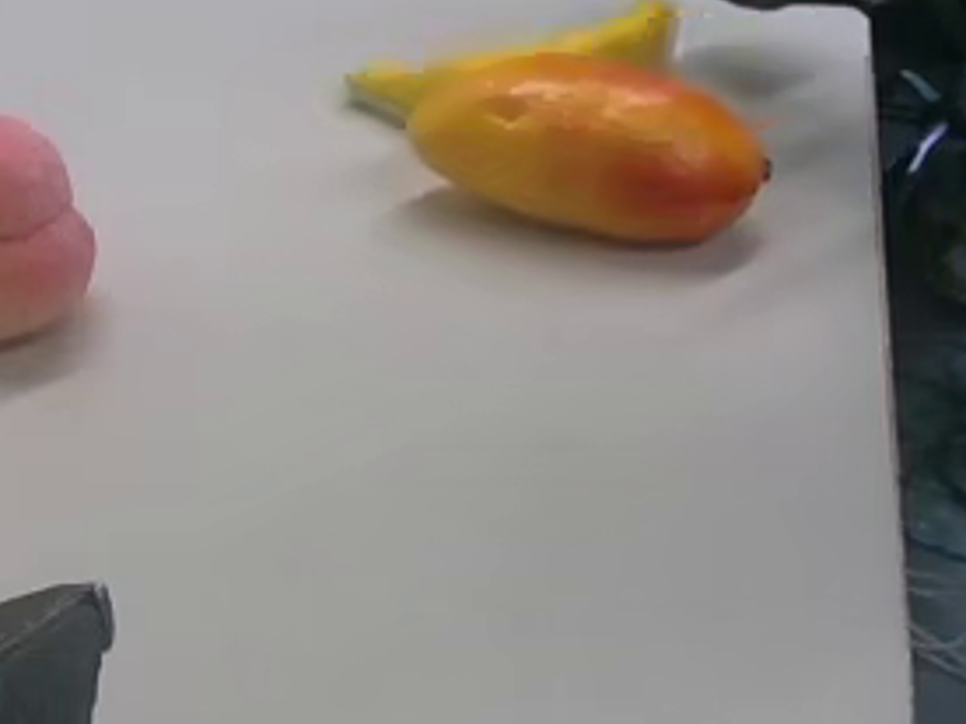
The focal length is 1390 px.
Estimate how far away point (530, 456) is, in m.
0.339
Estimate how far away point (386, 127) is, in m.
0.466
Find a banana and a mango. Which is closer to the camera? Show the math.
Banana: pixel (404, 85), depth ≈ 46.8 cm
Mango: pixel (628, 155), depth ≈ 41.3 cm
Compare the depths: 41.3 < 46.8
Closer: mango
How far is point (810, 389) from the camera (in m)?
0.374
